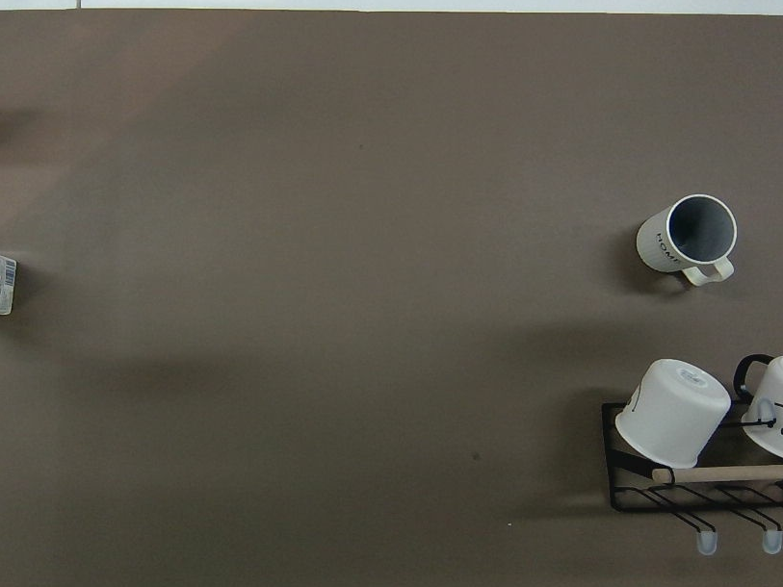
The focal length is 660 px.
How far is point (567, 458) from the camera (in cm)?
83.8
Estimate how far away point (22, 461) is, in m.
0.825
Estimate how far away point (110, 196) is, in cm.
87.4
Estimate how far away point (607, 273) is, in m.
0.854
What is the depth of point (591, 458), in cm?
83.7
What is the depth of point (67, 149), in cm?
87.7
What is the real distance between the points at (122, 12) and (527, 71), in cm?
55.3
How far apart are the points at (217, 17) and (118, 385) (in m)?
0.506
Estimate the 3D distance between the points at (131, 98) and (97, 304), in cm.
28.0
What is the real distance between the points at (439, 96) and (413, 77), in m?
0.044
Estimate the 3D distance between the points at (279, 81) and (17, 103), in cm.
35.2
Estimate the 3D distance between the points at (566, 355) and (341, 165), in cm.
38.3
